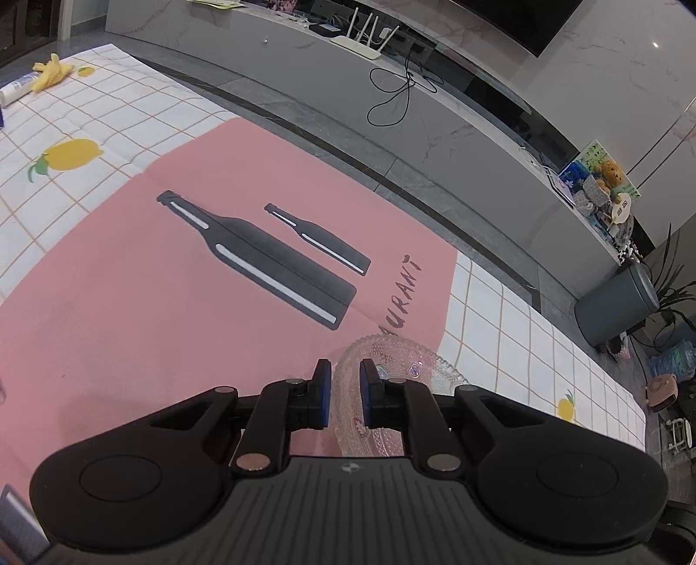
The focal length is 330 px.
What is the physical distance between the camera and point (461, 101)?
1.15 m

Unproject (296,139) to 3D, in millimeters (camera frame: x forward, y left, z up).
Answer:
(1008, 175, 511)

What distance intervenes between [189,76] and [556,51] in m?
1.49

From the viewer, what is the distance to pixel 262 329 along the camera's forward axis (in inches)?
7.82

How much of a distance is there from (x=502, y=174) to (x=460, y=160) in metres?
0.17

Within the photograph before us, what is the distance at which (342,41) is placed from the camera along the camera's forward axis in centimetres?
97.0

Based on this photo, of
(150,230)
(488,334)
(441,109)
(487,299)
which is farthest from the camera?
(441,109)

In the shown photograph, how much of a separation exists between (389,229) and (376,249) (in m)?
0.04

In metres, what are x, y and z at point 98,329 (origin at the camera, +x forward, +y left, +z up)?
(0.150, 0.150, -0.023)

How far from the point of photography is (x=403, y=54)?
3.470ft

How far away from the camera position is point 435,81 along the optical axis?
3.794ft

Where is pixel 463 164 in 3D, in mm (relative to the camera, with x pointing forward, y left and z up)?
(1116, -435, 477)

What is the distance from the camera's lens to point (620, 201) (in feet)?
3.37

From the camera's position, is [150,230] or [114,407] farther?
[150,230]

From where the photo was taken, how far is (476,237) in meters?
1.13

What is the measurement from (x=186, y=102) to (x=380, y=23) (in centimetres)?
114.5

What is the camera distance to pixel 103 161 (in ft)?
0.68

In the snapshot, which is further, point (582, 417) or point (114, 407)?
point (582, 417)

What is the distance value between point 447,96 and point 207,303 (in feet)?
4.23

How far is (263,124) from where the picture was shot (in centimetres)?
98.4

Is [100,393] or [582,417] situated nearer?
[100,393]

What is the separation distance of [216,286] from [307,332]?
67 mm

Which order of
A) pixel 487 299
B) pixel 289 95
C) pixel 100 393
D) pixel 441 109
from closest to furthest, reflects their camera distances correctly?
1. pixel 100 393
2. pixel 487 299
3. pixel 441 109
4. pixel 289 95
